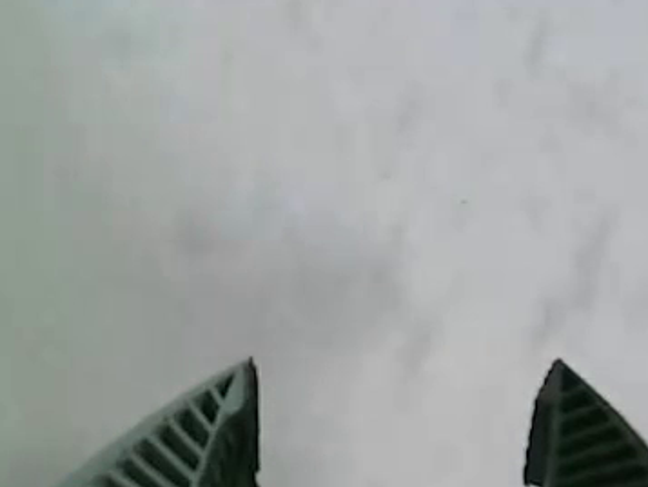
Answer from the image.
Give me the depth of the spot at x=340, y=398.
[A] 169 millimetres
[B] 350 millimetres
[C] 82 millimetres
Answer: A
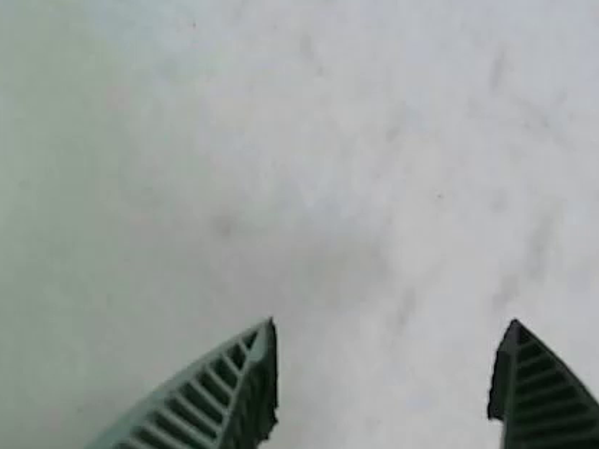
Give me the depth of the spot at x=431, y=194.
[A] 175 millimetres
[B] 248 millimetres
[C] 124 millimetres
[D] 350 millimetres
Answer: A
